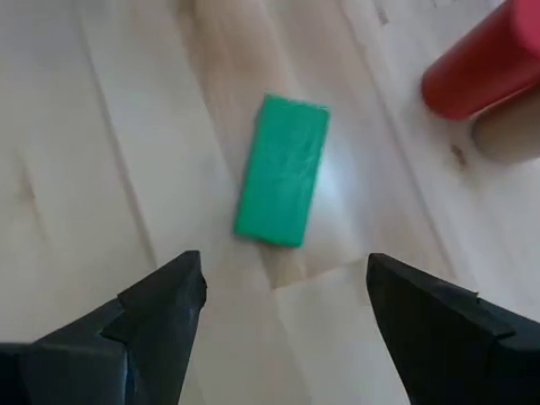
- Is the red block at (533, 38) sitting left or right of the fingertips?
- right
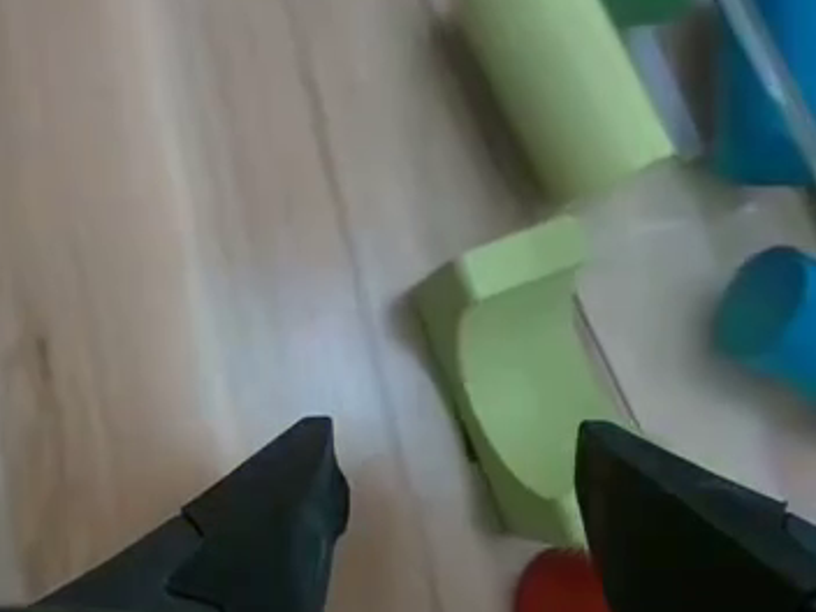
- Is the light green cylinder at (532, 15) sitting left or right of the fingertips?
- right
